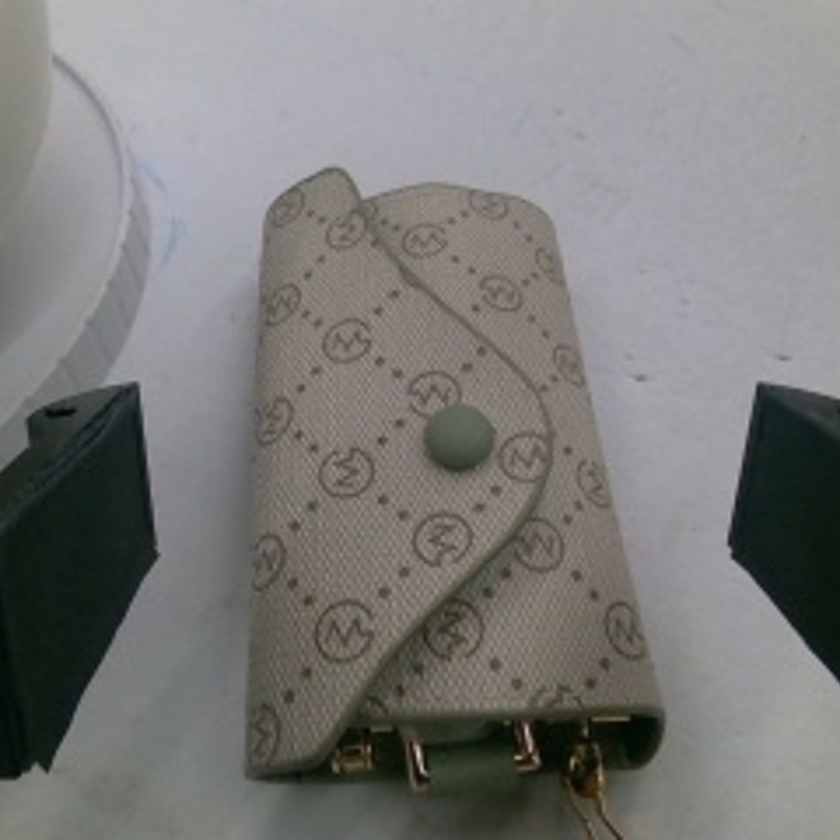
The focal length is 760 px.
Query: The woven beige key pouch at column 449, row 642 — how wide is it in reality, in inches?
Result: 2.3in
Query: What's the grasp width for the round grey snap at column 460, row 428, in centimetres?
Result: 1.0cm
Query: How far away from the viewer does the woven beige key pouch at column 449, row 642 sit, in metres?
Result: 0.104m
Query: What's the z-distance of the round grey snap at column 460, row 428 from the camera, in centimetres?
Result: 11.5cm
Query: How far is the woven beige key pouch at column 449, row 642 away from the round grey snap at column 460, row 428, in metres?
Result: 0.031m
